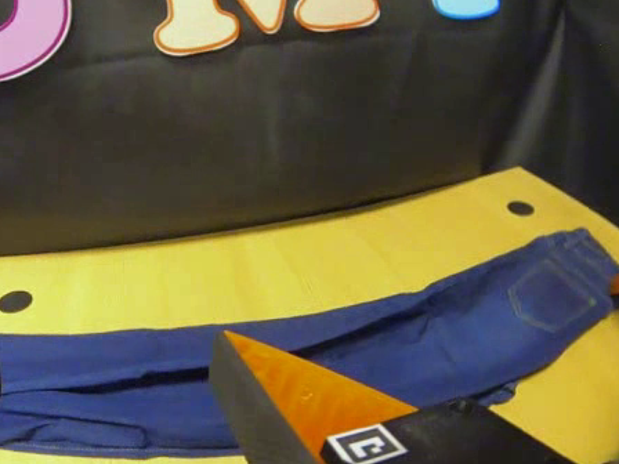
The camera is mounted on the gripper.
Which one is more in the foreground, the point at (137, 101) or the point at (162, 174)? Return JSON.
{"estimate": "point at (137, 101)"}
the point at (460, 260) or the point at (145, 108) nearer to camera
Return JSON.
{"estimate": "point at (145, 108)"}
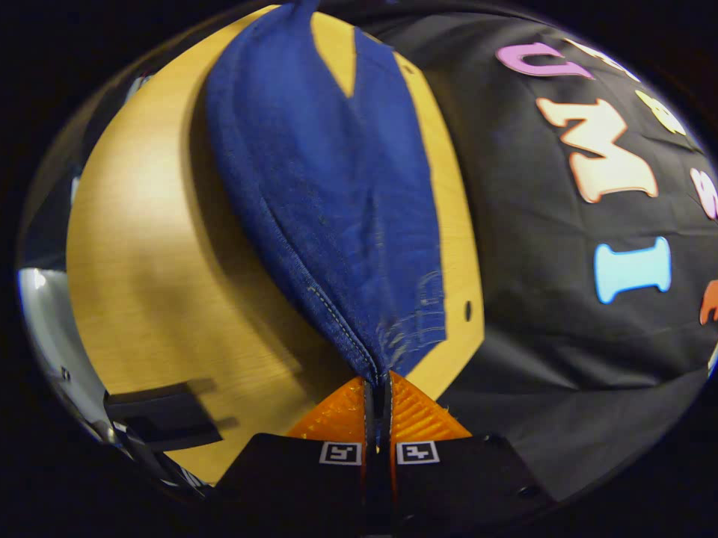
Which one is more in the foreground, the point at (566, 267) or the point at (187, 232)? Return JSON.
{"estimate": "point at (187, 232)"}
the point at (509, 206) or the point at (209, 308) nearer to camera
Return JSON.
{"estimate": "point at (209, 308)"}
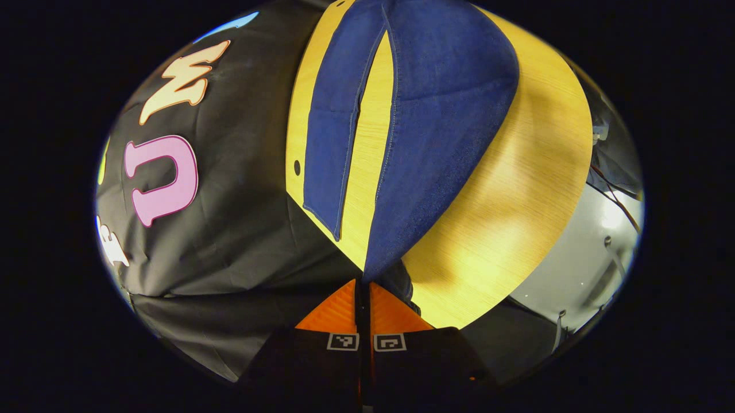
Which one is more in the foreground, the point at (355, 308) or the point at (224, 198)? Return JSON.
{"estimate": "point at (355, 308)"}
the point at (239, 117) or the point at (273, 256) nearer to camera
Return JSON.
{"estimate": "point at (239, 117)"}
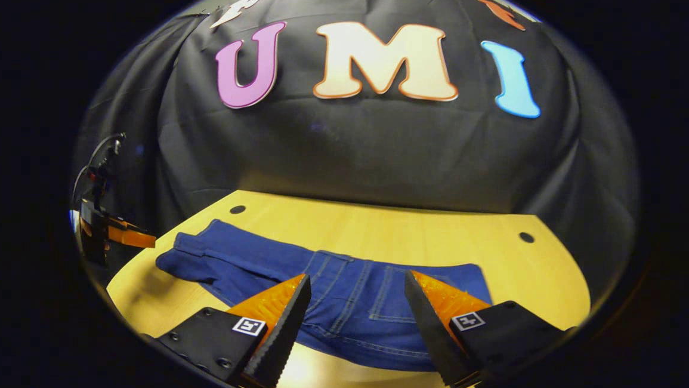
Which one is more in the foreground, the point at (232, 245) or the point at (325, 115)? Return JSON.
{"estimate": "point at (232, 245)"}
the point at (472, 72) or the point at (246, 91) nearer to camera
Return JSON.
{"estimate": "point at (472, 72)"}
